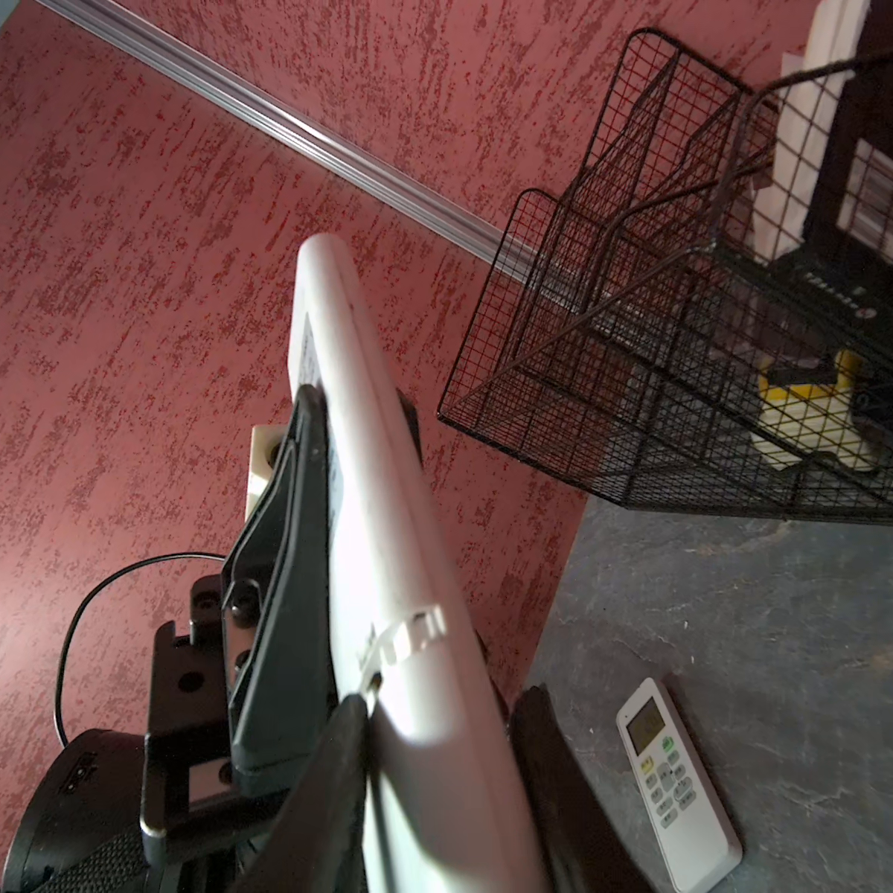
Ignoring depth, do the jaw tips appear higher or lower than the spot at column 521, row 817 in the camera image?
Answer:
higher
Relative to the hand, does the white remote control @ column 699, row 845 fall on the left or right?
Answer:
right
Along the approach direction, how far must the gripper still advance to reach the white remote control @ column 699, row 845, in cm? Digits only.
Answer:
11.7
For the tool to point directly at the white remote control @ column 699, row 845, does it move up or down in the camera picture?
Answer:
down
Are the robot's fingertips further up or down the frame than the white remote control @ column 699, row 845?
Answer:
up
